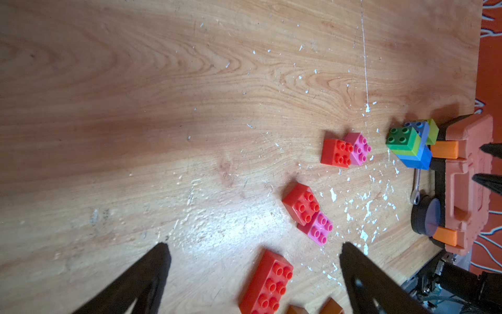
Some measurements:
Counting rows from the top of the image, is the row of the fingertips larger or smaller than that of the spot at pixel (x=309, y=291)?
smaller
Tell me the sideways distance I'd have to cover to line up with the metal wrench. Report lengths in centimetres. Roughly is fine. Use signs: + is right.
33
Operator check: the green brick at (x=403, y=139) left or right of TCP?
right
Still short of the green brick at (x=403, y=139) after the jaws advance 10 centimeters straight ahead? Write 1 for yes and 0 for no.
1
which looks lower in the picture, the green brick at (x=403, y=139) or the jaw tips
the jaw tips
